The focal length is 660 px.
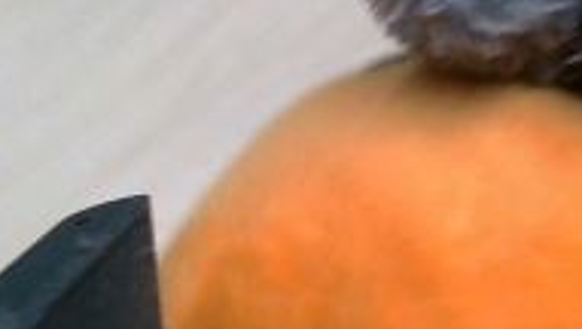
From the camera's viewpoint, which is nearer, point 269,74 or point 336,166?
point 336,166

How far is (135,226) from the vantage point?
87 millimetres

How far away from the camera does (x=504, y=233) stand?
0.330ft

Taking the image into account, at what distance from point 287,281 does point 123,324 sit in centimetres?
3.3

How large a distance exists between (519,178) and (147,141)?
0.608 feet

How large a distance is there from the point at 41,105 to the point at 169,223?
0.090 m

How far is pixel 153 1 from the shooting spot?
1.124 feet

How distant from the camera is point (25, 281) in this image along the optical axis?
0.234 feet

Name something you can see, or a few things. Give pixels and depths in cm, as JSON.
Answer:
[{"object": "orange plush", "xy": [437, 324], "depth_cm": 9.7}]

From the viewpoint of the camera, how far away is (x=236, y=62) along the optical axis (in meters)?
0.303

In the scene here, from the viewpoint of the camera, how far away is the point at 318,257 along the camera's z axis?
109 millimetres

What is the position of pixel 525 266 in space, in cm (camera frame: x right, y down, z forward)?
(3.6, 1.6, 9.8)

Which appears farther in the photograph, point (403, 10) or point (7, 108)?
point (7, 108)

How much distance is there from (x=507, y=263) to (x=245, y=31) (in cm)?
24.2

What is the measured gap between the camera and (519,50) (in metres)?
0.107

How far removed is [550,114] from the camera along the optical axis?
0.109 m

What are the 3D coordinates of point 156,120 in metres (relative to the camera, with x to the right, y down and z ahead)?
(-0.053, -0.018, 0.274)

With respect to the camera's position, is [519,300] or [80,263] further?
[519,300]
